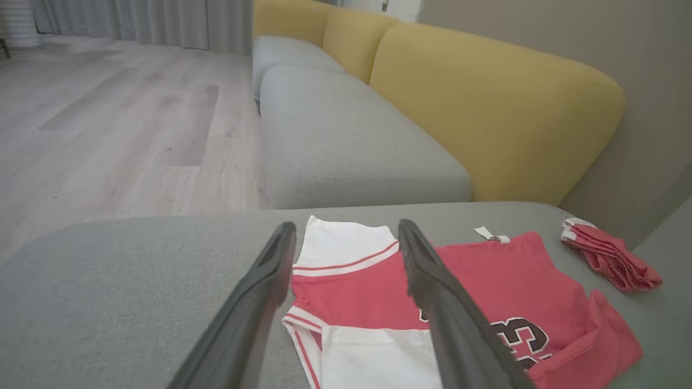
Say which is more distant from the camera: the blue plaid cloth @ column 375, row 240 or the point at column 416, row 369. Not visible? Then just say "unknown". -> unknown
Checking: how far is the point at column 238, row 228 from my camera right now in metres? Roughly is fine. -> 0.39
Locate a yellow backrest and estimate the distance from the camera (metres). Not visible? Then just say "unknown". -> column 486, row 107, 0.81 m
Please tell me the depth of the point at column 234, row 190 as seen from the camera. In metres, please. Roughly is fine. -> 1.06
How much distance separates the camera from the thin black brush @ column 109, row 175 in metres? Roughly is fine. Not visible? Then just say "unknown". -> unknown
